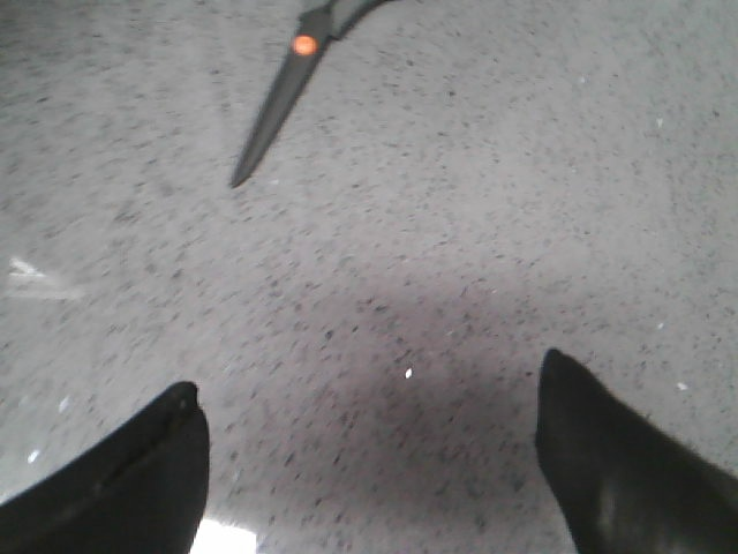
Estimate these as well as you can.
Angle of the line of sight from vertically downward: 18°
